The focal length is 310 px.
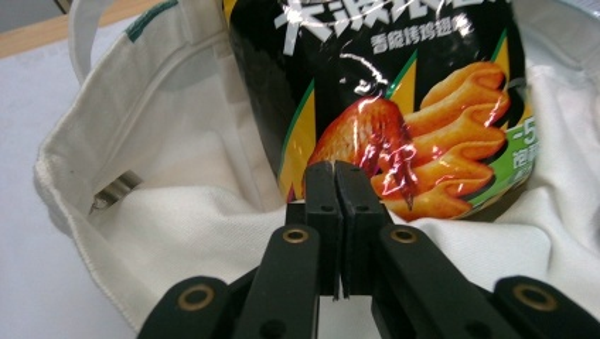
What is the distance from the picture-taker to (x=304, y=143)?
0.454 ft

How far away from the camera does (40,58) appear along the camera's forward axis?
0.29 meters

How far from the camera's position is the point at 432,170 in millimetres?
136

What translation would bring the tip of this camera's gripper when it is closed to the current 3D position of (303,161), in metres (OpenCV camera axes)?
(-0.008, -0.011, 0.025)

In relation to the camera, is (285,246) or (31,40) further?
(31,40)

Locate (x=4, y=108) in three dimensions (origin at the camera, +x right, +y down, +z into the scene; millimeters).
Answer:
(-249, -52, 257)

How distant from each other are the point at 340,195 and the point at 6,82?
1.132ft

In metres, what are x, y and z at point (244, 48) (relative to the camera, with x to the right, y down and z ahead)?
(-0.028, -0.059, 0.150)

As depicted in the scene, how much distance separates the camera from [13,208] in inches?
8.01

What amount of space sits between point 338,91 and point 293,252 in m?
0.07

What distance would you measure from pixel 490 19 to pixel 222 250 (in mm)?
144

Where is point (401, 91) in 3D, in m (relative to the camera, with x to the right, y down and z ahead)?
(0.039, -0.031, 0.120)

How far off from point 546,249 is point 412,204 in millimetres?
55

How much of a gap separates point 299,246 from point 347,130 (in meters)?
0.07

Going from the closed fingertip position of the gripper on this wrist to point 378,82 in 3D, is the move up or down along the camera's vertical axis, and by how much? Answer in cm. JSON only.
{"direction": "up", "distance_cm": 4.1}

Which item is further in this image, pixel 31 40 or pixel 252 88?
pixel 31 40

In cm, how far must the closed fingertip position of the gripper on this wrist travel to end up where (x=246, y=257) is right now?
4.6

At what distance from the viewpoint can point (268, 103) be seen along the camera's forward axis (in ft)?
0.49

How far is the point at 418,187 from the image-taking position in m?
0.13

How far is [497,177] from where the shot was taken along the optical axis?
142mm

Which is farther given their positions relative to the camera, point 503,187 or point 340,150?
point 503,187

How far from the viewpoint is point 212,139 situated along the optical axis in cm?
21.0

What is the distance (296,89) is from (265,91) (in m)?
0.02

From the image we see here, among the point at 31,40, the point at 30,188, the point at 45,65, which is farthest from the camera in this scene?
the point at 31,40

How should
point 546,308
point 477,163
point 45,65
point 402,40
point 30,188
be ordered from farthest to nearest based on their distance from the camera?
point 45,65 > point 30,188 > point 477,163 > point 402,40 > point 546,308

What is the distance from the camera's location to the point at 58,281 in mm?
176

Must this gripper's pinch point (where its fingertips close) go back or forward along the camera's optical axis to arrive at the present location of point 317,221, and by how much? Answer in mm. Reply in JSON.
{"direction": "back", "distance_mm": 35}
